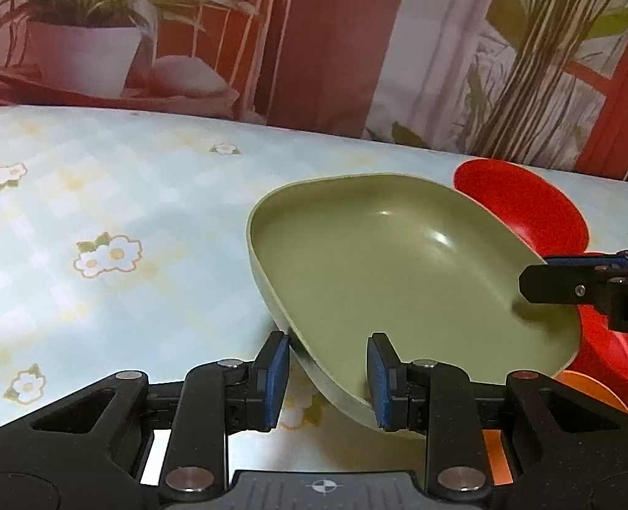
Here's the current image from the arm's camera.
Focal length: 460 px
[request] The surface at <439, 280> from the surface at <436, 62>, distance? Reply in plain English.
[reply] Close to 33 cm.
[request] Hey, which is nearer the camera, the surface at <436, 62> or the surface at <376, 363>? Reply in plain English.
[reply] I'd say the surface at <376, 363>.
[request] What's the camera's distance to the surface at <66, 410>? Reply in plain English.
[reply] It's roughly 8 cm from the lens.
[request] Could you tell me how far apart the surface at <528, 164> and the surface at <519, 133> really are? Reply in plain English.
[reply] I'd say 5 cm.
